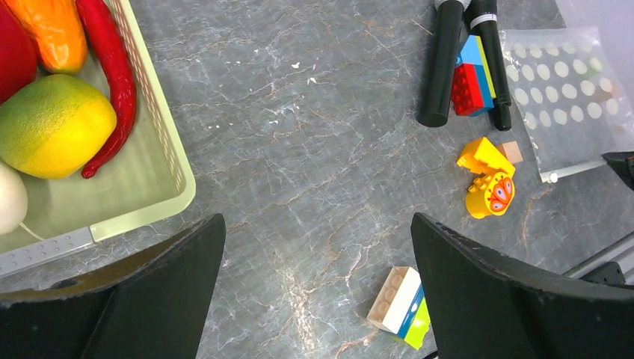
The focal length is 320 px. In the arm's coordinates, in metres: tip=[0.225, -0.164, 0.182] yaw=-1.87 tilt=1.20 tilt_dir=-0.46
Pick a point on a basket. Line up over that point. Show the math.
Basket: pixel (139, 191)
Going straight down, the gripper lands at: (250, 248)
Offset right in the image ≈ -0.098 m
Offset up in the image ≈ 0.045 m
Image right, in the arm's axes = (cos(yaw), sin(yaw)) = (cos(-1.87), sin(-1.87)) = (-0.295, -0.956)
Image up, in the arm's axes = (-sin(yaw), cos(yaw)) = (0.956, -0.295)
Move = offset right * image right + offset up * image up = -0.098 * (-0.295, -0.956) + 0.045 * (0.956, -0.295) = (0.072, 0.080) m
Target = tip + move = (0.225, -0.164) + (0.072, 0.080) = (0.297, -0.084) m
Distance to move = sqrt(0.072^2 + 0.080^2) = 0.108 m
Already lined up (within 0.02 m)? 0.108 >= 0.02, so no
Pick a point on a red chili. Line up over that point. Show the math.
Red chili: pixel (96, 16)
Going straight down, the gripper lands at: (250, 248)
Offset right in the image ≈ -0.144 m
Offset up in the image ≈ 0.183 m
Image right, in the arm's axes = (cos(yaw), sin(yaw)) = (cos(-1.87), sin(-1.87)) = (-0.295, -0.956)
Image up, in the arm's axes = (-sin(yaw), cos(yaw)) = (0.956, -0.295)
Move = offset right * image right + offset up * image up = -0.144 * (-0.295, -0.956) + 0.183 * (0.956, -0.295) = (0.217, 0.084) m
Target = tip + move = (0.225, -0.164) + (0.217, 0.084) = (0.442, -0.080) m
Distance to move = sqrt(0.217^2 + 0.084^2) = 0.233 m
Already lined up (within 0.02 m)? 0.233 >= 0.02, so no
